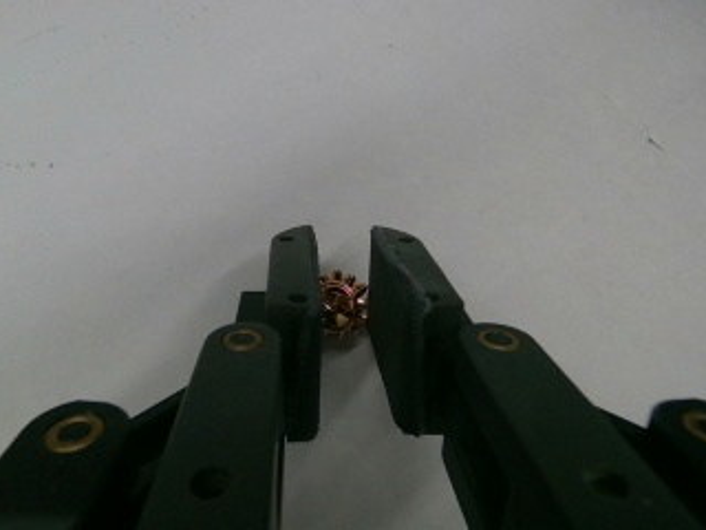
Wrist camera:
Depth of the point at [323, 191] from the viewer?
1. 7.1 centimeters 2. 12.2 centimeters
2

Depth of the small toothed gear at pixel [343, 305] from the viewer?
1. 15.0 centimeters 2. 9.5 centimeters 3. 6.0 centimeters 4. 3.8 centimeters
2

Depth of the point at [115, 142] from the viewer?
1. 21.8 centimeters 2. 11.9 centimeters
2

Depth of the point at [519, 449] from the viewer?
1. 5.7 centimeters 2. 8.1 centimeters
1

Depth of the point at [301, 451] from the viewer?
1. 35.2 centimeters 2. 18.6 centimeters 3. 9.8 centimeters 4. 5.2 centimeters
3

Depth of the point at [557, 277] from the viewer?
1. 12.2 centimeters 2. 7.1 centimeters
1

